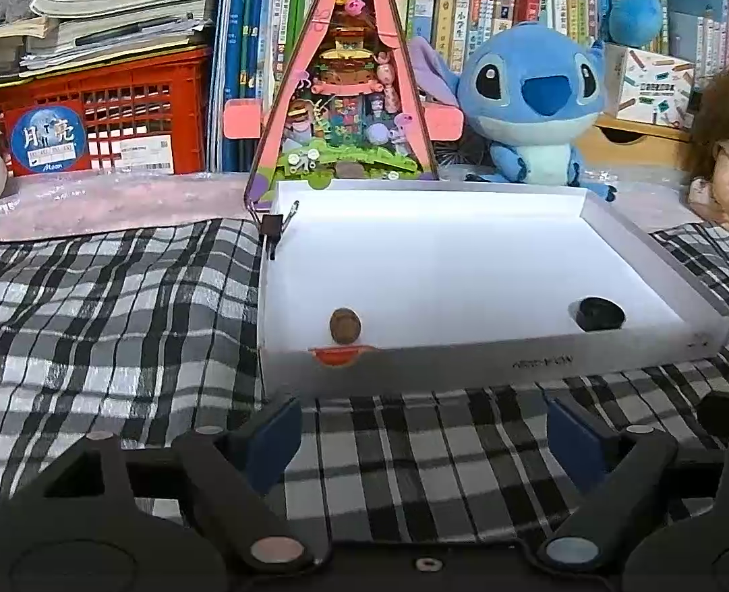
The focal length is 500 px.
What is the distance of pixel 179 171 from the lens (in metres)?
0.503

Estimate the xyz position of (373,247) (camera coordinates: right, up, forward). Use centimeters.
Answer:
(0.7, 3.7, 38.4)

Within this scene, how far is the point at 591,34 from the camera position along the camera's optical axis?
541 millimetres

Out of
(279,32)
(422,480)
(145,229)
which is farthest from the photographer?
(279,32)

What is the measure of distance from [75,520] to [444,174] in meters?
0.518

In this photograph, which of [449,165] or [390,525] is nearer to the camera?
[390,525]

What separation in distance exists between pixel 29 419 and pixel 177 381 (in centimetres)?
9.0

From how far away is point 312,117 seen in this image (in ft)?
1.442

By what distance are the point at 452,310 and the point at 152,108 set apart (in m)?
0.376

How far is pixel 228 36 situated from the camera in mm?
456

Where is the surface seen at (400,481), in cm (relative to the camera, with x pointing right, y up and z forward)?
(1.5, -8.2, 21.2)

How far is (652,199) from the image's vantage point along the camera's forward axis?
52.4cm

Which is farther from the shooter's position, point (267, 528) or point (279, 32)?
point (279, 32)

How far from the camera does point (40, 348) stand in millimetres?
263

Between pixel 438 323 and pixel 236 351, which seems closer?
pixel 236 351

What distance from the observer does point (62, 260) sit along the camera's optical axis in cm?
35.1

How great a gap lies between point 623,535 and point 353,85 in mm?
421

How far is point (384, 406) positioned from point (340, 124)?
0.936ft

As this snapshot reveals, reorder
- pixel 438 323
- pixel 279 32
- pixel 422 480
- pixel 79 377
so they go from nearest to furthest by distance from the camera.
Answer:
1. pixel 422 480
2. pixel 79 377
3. pixel 438 323
4. pixel 279 32

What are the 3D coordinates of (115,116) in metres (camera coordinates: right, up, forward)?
(-0.270, 0.186, 0.466)

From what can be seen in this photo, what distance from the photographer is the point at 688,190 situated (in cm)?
55.7

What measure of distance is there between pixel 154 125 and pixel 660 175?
61.7 cm

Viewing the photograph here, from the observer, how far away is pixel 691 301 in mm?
310
